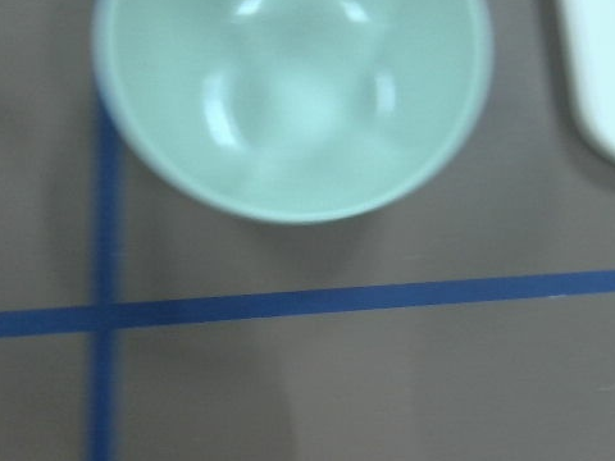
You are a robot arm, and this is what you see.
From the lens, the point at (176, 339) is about 24 centimeters away.
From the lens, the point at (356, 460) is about 24 centimeters away.
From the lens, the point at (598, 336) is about 26 centimeters away.
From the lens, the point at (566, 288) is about 26 centimeters away.
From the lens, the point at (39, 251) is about 25 centimeters away.
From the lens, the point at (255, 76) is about 25 centimeters away.
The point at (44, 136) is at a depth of 26 centimeters.
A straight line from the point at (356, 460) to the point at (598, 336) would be 12 centimeters long.
